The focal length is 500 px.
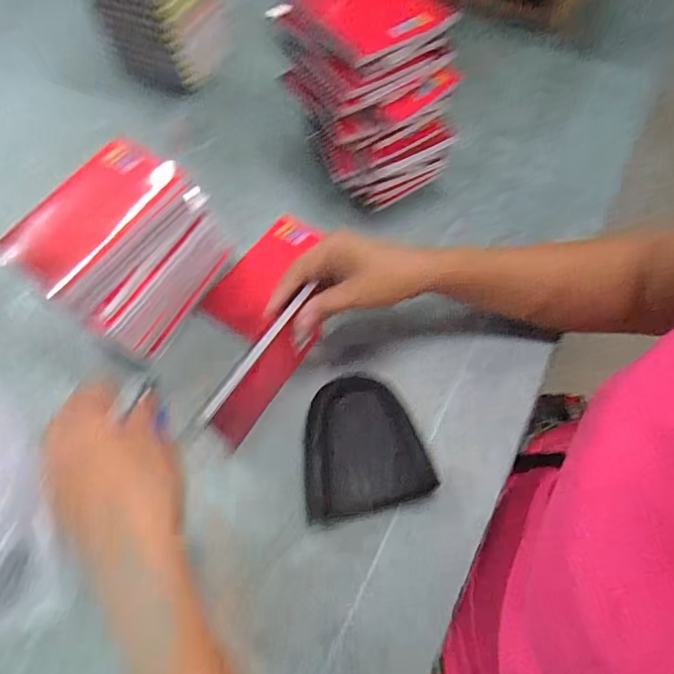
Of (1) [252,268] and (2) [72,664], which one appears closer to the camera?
(2) [72,664]

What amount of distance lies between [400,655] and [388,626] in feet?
0.062

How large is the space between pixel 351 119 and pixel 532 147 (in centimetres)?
24.6

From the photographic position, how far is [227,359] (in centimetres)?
44.3

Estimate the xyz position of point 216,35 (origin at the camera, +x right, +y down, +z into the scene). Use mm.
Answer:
(-144, -359, 600)

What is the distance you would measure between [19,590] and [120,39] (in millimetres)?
601

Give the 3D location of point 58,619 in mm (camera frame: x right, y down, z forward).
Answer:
(-198, 200, 357)

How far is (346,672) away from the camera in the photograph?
0.339 meters

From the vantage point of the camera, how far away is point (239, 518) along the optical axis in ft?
1.269

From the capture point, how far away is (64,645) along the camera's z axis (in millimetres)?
354

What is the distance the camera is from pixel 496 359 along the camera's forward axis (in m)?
0.442

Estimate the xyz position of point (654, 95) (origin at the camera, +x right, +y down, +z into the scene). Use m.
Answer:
(0.350, -0.267, 0.556)

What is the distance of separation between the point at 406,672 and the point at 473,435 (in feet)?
0.579

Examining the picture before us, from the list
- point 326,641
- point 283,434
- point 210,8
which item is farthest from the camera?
point 210,8

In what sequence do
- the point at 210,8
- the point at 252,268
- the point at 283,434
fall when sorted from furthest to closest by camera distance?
the point at 210,8 > the point at 252,268 > the point at 283,434

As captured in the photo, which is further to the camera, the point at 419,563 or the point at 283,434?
the point at 283,434

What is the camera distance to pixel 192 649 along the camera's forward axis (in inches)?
9.98

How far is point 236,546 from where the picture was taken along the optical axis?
0.379 metres

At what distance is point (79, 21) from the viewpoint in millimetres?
616

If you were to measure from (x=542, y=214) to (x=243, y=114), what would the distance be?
37.6cm

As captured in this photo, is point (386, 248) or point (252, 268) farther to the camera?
point (252, 268)

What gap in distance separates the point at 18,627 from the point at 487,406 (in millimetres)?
386

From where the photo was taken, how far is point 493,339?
0.450 meters
